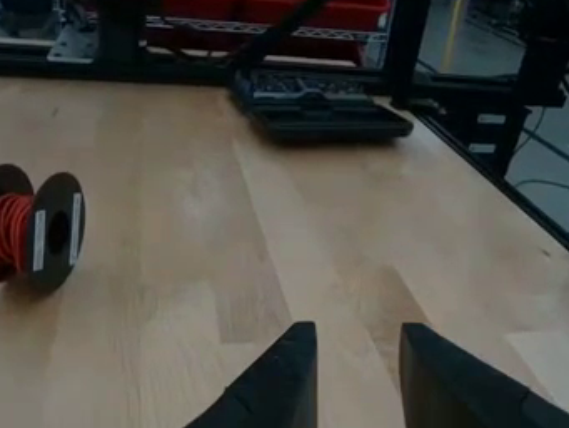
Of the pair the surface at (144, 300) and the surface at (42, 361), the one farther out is the surface at (144, 300).
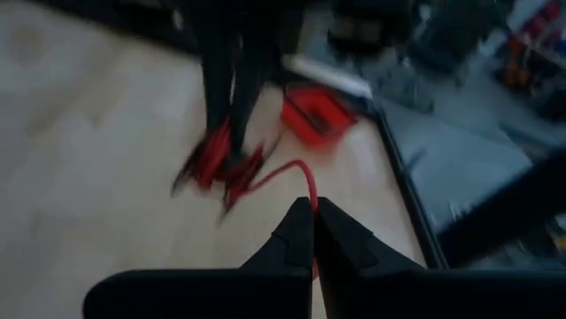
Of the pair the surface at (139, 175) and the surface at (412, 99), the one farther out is the surface at (412, 99).
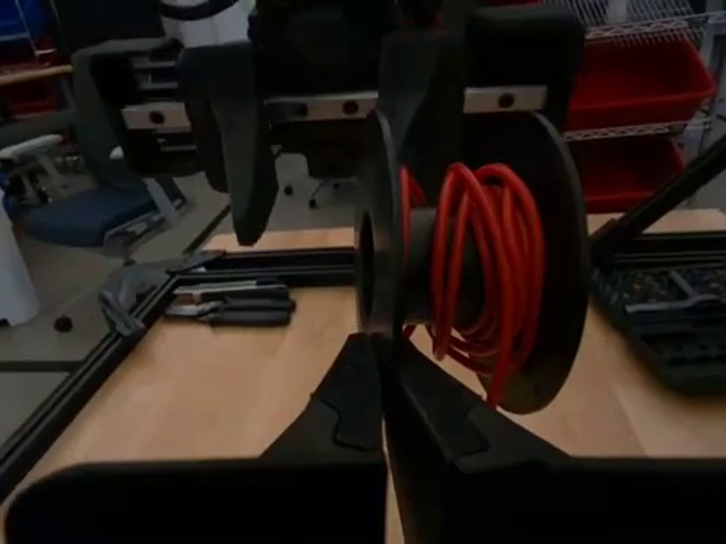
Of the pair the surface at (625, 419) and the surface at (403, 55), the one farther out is the surface at (625, 419).
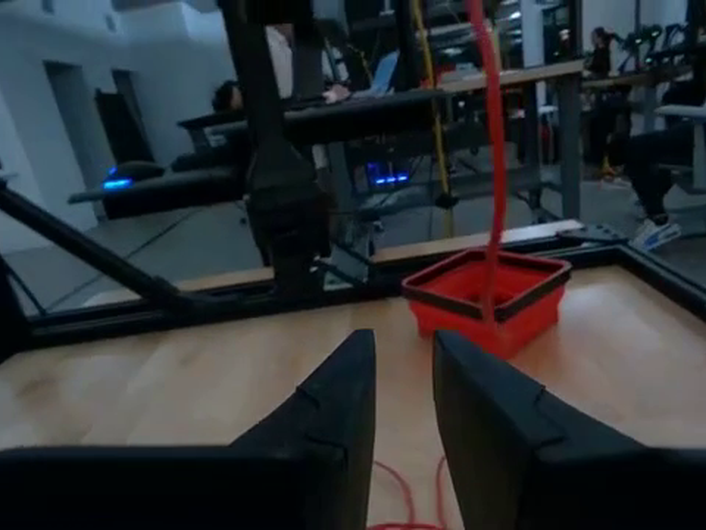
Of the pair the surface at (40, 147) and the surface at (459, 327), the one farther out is the surface at (40, 147).
